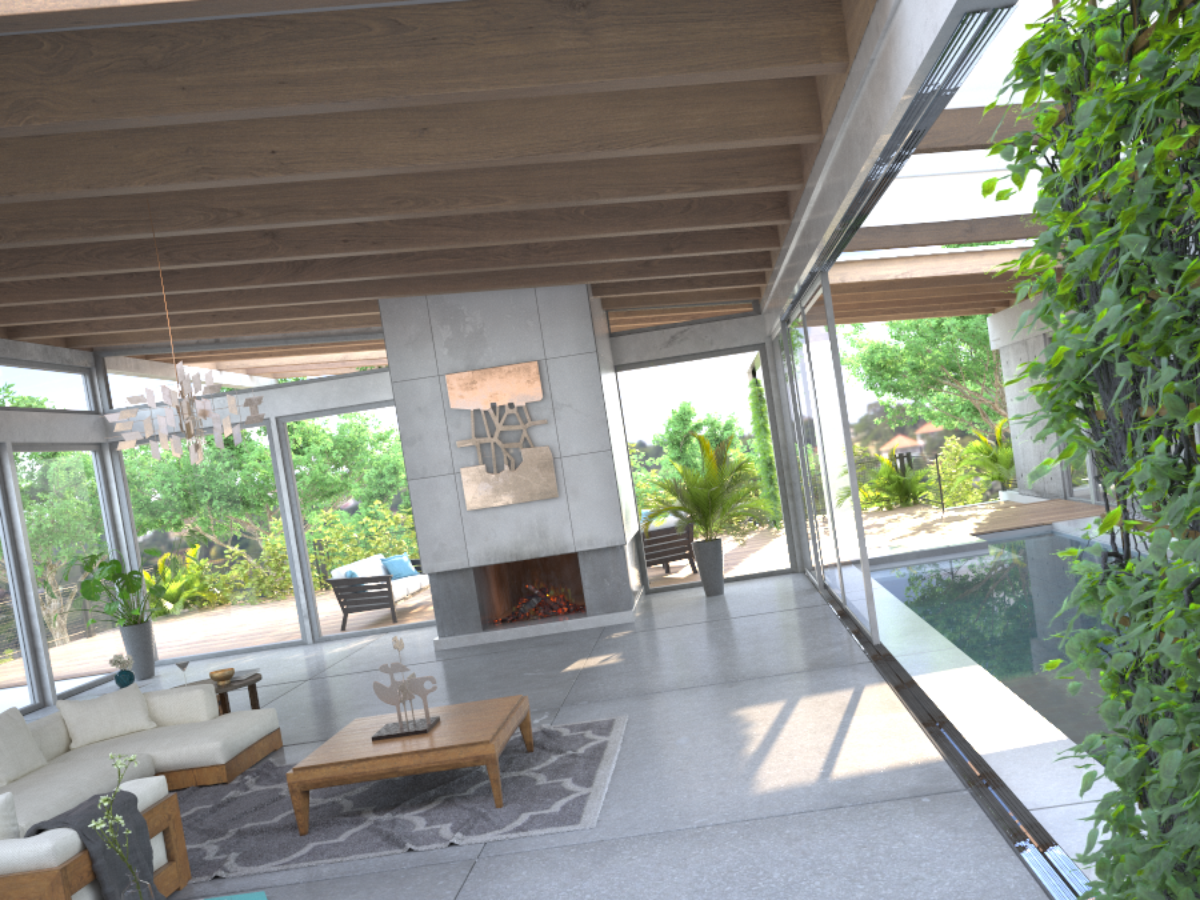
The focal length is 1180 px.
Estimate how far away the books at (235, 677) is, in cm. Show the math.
Edges: (210, 677), (260, 673)
Physical span ≈ 37.5 cm
Span in pixels = √((260 − 210)² + (677 − 673)²) = 50 px
Depth = focal length × physical span ÷ span in pixels = 1180 × 37.5 ÷ 50 = 885.0 cm
